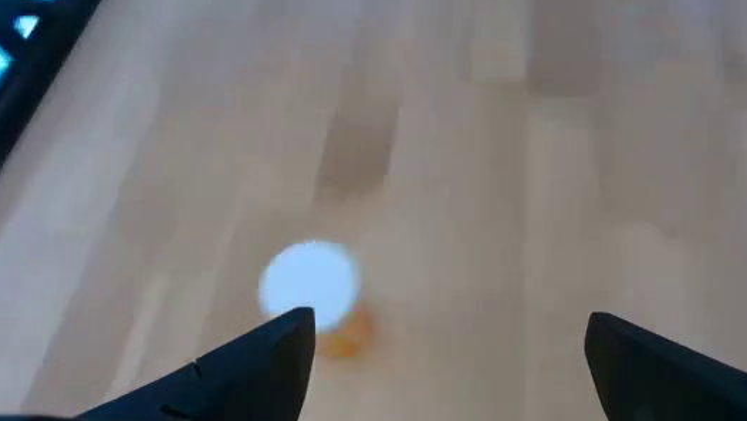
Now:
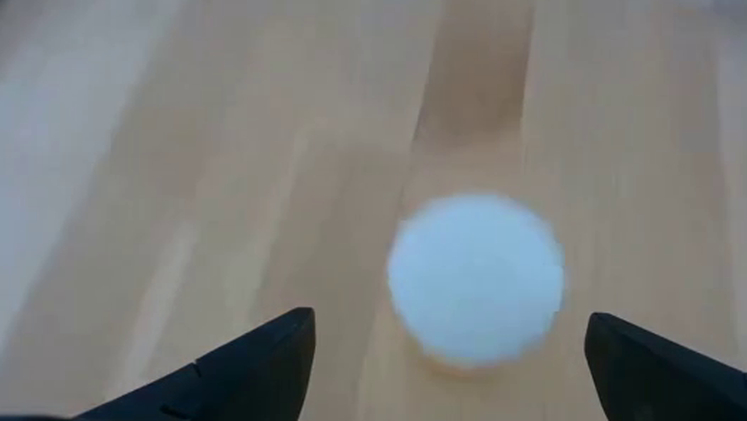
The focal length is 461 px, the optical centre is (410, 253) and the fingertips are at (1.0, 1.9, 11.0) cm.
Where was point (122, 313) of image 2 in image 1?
[114, 345]
